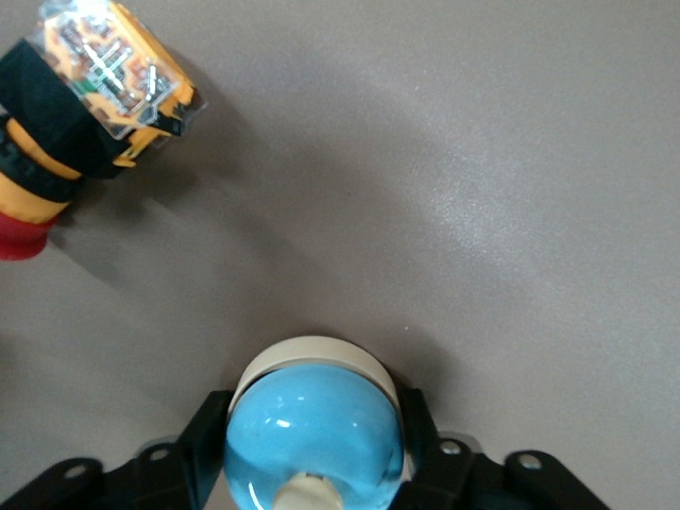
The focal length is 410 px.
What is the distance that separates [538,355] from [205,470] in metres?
0.119

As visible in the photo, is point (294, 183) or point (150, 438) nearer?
point (294, 183)

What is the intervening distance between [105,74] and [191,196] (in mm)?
43

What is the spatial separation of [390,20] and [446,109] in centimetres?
3.2

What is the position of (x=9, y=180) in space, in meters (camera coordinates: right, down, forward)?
(-0.090, -0.021, 0.110)

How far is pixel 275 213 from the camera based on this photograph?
0.455ft

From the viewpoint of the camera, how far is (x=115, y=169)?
0.403 feet

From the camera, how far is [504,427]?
0.153 meters

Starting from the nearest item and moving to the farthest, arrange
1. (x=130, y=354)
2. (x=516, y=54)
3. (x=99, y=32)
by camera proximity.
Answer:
(x=99, y=32) → (x=516, y=54) → (x=130, y=354)

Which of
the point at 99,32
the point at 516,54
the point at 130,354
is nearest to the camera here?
the point at 99,32

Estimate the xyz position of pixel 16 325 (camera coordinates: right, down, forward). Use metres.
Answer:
(-0.119, 0.025, 0.148)

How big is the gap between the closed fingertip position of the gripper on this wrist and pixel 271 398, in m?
0.046

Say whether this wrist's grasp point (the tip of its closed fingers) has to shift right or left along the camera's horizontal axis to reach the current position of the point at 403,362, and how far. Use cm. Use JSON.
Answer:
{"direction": "right", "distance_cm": 3.3}

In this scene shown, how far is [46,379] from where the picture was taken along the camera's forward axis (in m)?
0.152

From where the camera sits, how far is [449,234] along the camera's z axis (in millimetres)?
139

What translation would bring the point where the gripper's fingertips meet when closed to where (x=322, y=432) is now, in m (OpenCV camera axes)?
(0.005, -0.010, -0.047)

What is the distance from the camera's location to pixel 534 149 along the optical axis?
13.3cm

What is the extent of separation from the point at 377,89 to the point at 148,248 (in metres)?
0.094

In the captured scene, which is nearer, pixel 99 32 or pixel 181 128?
pixel 99 32

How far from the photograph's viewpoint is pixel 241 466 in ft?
0.395

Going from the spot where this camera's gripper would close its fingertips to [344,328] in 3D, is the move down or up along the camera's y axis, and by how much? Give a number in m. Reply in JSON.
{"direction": "up", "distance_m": 0.034}

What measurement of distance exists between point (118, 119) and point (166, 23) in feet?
0.135

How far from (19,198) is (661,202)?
0.197 m

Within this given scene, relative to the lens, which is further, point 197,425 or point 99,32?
point 197,425

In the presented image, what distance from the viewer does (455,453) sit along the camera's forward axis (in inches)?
4.28

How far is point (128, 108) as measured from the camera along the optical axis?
0.355ft

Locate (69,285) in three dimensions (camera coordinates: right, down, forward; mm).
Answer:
(-97, 10, 145)
